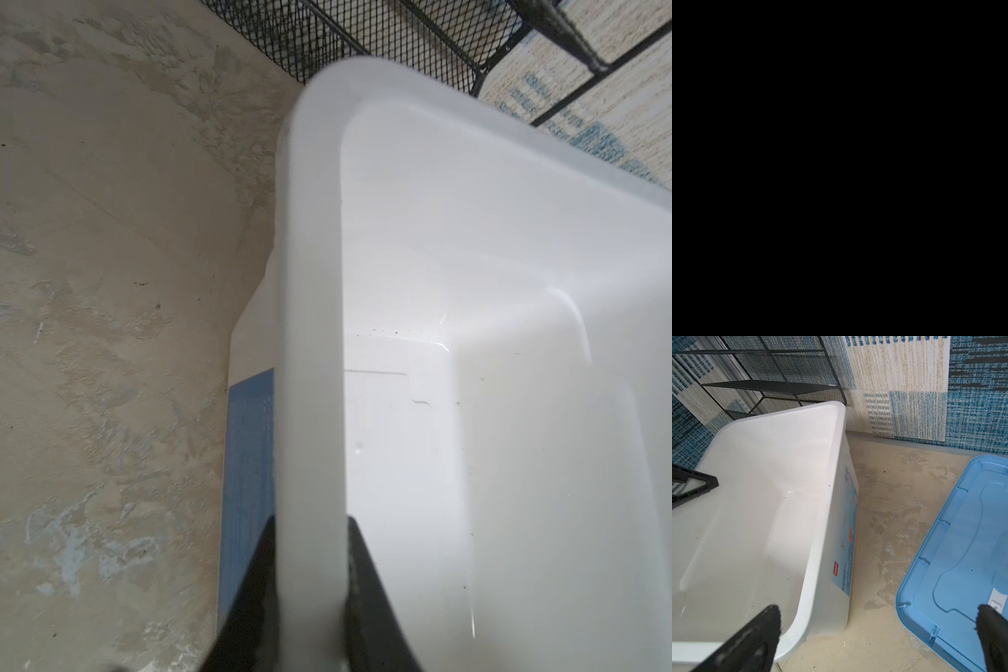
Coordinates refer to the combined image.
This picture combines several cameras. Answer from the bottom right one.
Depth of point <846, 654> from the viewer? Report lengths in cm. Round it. 29 cm
